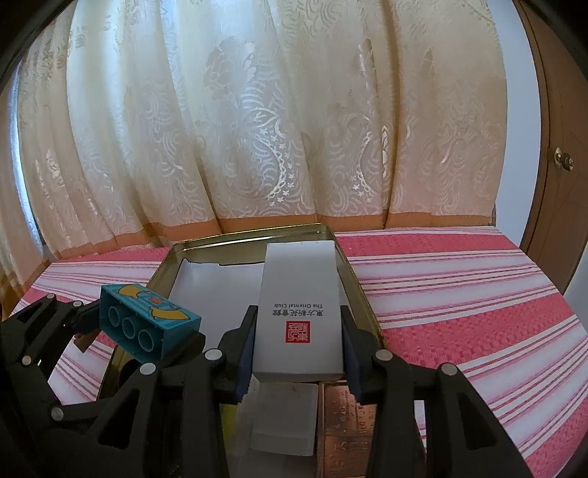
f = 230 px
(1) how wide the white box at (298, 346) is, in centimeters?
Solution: I'd put it at 4.0 centimeters.
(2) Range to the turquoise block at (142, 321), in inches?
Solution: Close to 4.2 inches.
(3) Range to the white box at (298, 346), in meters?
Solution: The camera is 0.094 meters from the white box at (298, 346).
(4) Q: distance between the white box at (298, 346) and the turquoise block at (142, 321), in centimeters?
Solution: approx 9.3 centimeters
